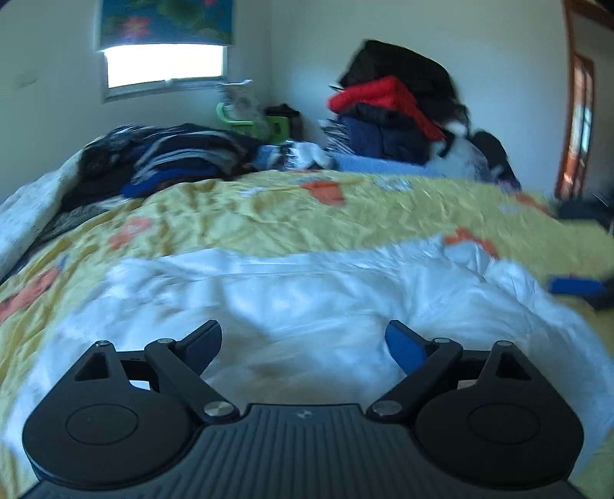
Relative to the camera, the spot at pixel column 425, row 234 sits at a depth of 0.43 m.
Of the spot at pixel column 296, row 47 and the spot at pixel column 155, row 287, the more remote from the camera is the spot at pixel column 296, row 47.
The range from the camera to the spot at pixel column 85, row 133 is 1.34 m.
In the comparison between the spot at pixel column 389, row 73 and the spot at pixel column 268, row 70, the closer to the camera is the spot at pixel column 389, row 73.
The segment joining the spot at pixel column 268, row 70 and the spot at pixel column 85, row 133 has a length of 1.88 m.
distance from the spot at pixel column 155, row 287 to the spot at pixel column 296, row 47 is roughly 2.83 m
